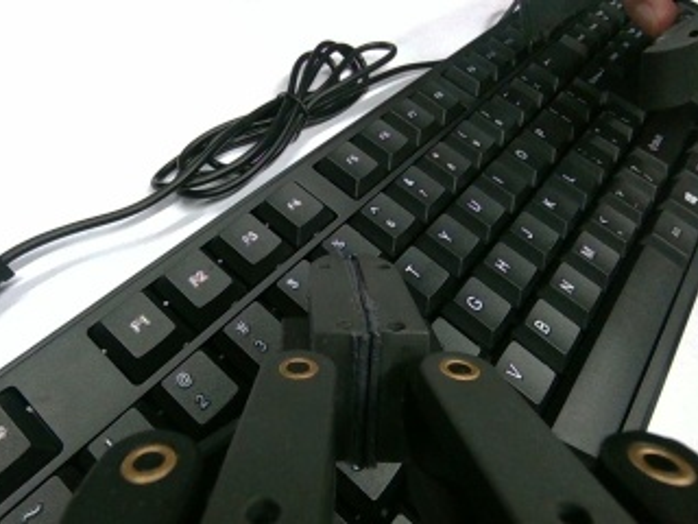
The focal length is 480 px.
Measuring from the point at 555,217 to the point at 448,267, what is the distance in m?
0.049

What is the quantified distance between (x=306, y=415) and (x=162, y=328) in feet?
0.214

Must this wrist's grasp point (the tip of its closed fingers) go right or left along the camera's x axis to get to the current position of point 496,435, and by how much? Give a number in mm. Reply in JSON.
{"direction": "right", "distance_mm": 18}

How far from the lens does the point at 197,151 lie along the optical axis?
0.172 m

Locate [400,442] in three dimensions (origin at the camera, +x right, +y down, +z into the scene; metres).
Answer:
(0.009, 0.031, 0.084)

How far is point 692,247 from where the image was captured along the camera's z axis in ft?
0.584

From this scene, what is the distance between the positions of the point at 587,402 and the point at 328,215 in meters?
0.089

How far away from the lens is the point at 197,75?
0.660 feet

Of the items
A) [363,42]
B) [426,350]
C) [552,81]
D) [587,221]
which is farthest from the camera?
[363,42]

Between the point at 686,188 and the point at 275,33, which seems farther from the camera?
the point at 275,33

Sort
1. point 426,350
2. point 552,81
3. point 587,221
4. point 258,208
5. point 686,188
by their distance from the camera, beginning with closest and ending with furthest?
point 426,350 < point 258,208 < point 587,221 < point 686,188 < point 552,81

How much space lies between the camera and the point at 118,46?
20.1 centimetres

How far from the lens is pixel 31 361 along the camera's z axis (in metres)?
0.102

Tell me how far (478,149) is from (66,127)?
0.504 ft

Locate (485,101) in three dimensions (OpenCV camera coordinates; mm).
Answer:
(56, -67, 202)

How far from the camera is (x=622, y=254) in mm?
167

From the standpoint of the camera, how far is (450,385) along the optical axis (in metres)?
0.068

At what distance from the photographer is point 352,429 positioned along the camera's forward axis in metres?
0.083

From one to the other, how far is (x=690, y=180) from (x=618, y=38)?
10.4cm

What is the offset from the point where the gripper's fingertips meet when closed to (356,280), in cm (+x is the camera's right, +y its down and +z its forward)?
(0.2, -0.4, -1.6)

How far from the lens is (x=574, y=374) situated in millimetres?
138

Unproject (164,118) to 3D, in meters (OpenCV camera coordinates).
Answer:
(-0.073, -0.057, 0.182)

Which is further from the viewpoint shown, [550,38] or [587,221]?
[550,38]

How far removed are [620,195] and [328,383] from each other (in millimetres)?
162

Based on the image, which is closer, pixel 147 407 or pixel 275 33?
pixel 147 407

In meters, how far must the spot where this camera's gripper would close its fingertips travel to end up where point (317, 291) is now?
0.022

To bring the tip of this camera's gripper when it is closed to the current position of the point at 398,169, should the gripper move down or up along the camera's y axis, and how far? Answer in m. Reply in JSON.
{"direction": "up", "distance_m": 0.040}
